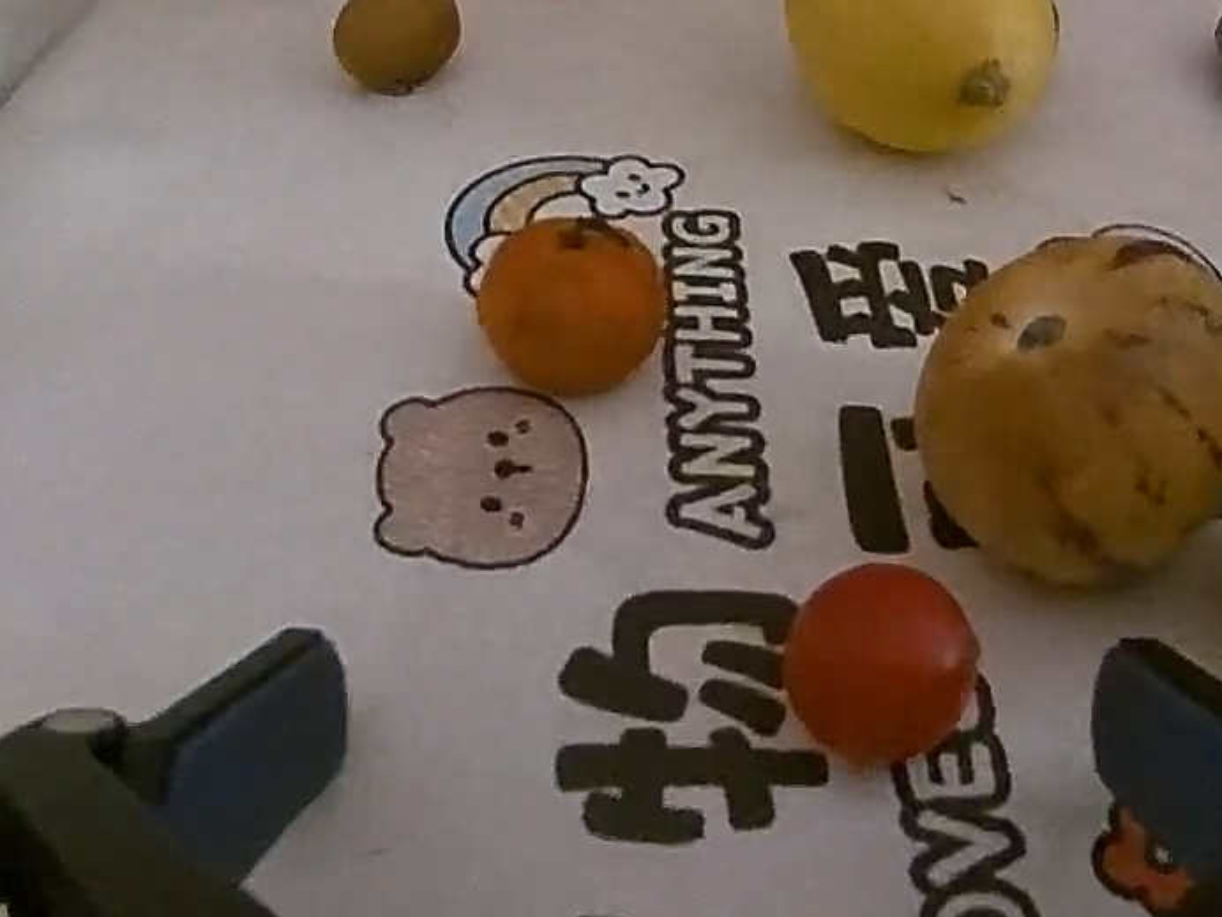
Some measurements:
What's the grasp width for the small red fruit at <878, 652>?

Approx. 2.3 centimetres

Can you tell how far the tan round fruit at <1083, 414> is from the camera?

Approx. 15.8 centimetres

